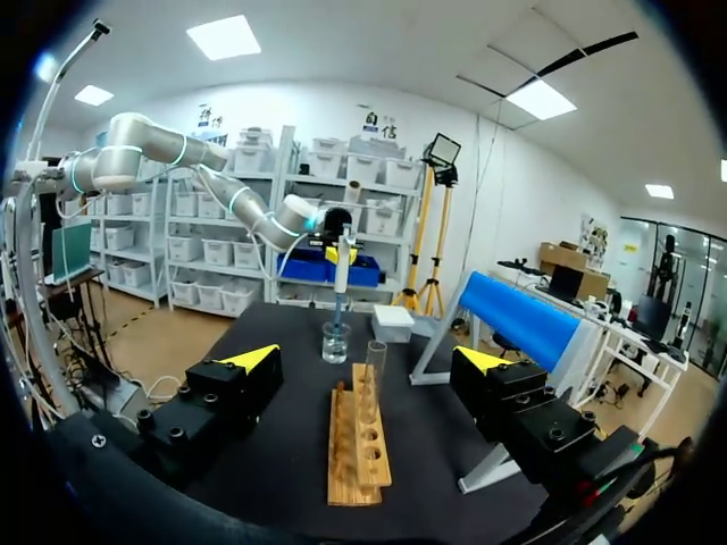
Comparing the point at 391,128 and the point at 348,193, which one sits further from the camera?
the point at 391,128

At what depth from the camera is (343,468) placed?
0.241 meters

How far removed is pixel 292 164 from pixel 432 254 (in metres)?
1.733

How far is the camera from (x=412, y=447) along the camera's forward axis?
0.301 metres

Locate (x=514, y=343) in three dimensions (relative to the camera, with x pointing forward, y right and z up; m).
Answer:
(0.275, 0.201, -0.107)

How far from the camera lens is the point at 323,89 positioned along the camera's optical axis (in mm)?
2070

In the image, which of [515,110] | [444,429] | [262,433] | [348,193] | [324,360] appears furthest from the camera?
[515,110]

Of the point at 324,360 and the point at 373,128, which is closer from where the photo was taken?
the point at 324,360

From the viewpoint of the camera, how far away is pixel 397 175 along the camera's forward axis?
1.868 metres

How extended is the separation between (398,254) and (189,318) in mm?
2252

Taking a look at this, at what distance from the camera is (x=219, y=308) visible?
6.225 feet

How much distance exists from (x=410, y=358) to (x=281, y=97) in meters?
2.764

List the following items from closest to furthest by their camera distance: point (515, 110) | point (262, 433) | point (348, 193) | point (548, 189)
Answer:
point (262, 433) < point (348, 193) < point (515, 110) < point (548, 189)

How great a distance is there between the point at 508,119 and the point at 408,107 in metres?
1.279

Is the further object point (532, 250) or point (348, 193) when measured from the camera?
point (532, 250)

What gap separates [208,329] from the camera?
1746 millimetres

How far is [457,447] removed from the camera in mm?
295

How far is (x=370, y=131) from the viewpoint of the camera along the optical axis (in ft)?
7.343

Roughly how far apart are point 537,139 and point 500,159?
0.808m

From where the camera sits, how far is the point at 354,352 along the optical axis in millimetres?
590

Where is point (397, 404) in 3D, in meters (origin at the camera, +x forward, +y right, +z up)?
(0.409, 0.055, -0.270)

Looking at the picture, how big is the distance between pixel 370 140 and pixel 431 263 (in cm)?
147.5

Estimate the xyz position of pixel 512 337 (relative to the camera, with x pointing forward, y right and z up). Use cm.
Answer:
(27.9, 20.0, -10.0)
